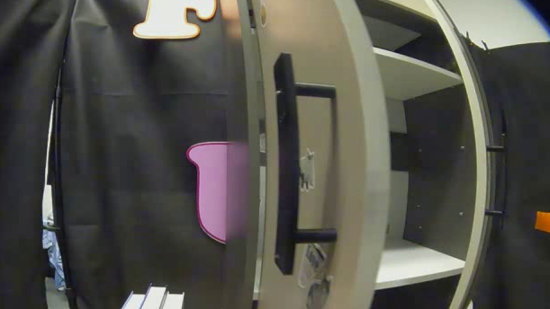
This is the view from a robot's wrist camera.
1. Tell me how far into the scene the point at (51, 11) sits, measured from the camera.
~0.502 m.
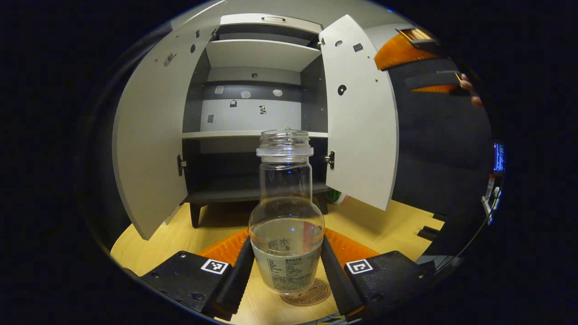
2. Tell me how far into the scene the point at (184, 156) sits, measured from the camera.
~0.330 m.
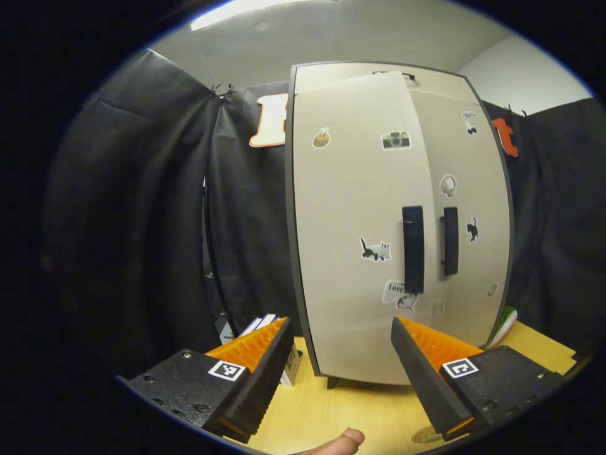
3. Tell me how far into the scene the tall beige cabinet at (354, 189) sits, measured from the camera.
~0.306 m.
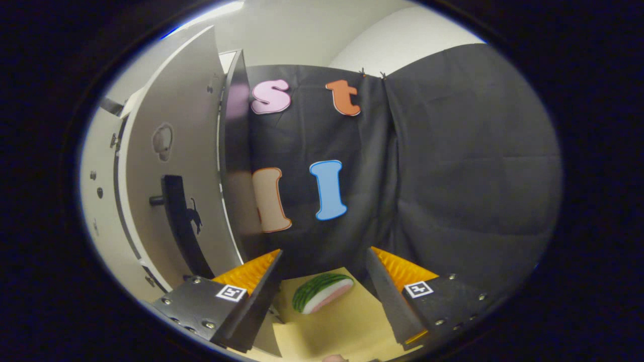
4. Tell me how far into the scene the point at (343, 67) sits, measured from the camera.
~1.428 m.
